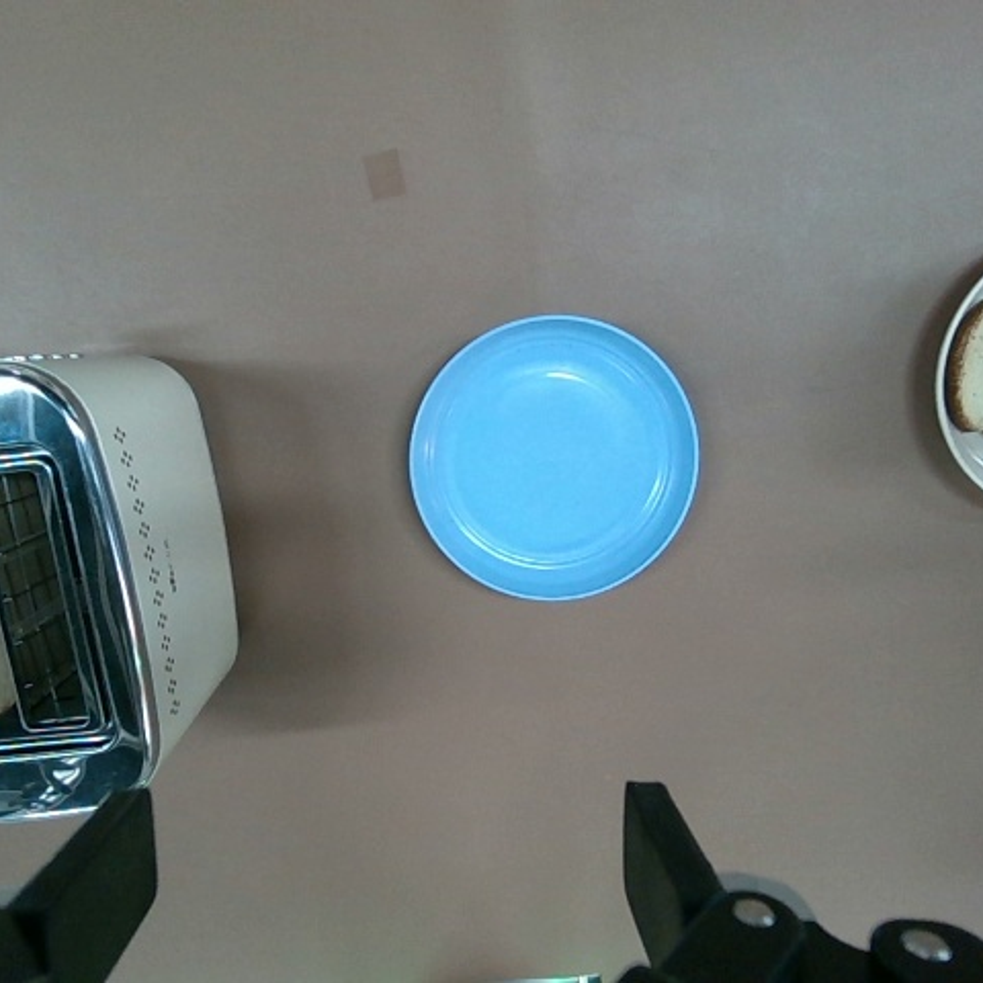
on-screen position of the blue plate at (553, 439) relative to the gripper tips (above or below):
above
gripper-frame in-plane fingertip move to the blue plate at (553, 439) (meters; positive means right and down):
0.086, -0.070
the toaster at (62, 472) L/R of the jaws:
left
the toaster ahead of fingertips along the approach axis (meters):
0.236
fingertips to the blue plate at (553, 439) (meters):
0.416
